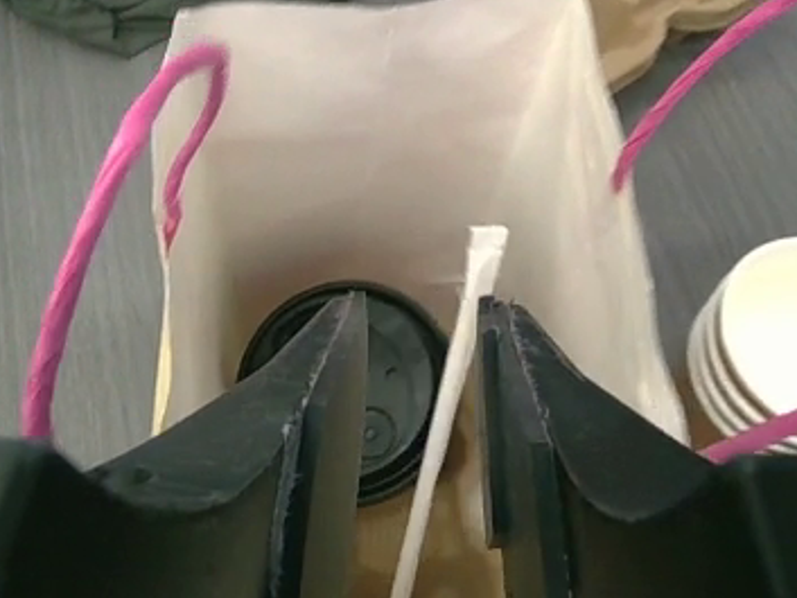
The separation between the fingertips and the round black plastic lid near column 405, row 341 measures 0.201 m.
